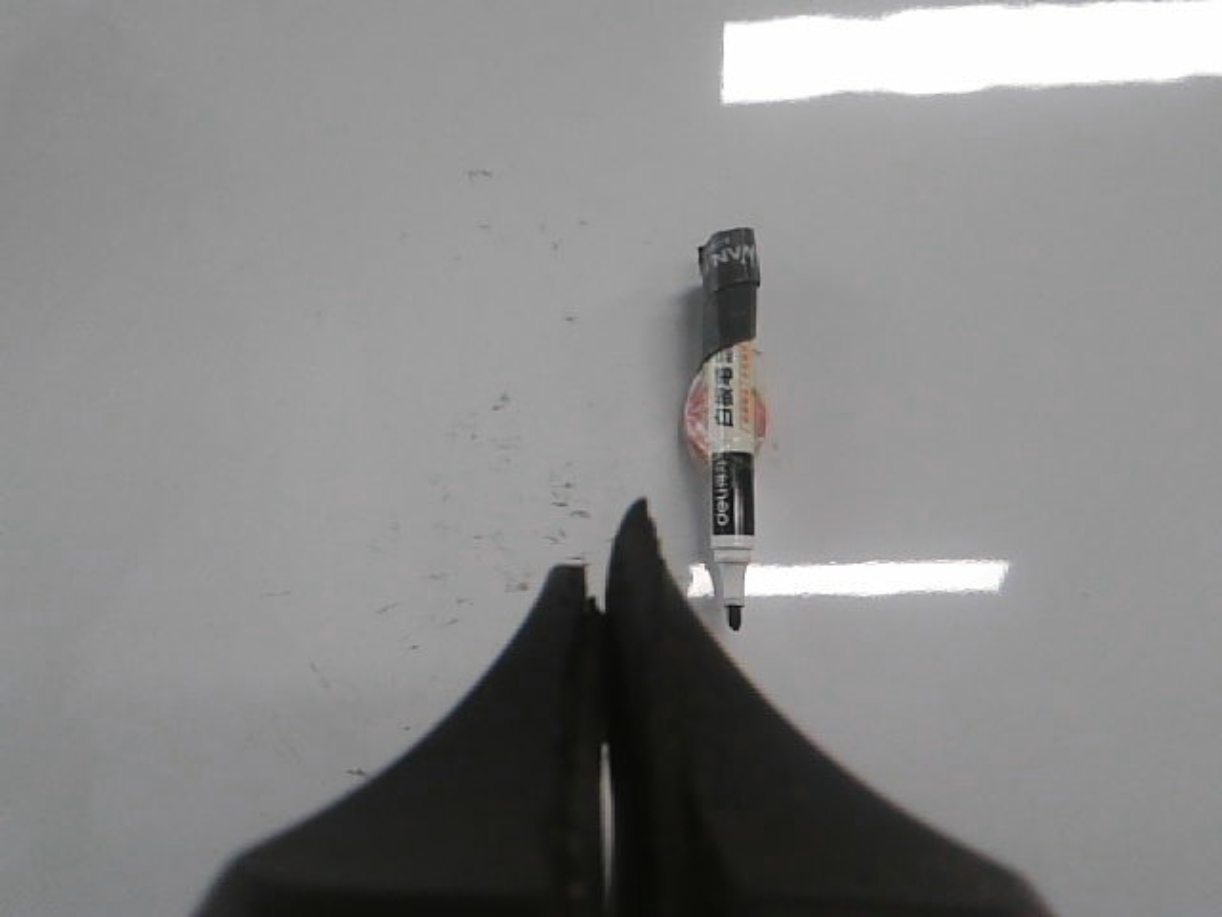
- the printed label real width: 0.015m.
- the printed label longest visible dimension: 0.034m.
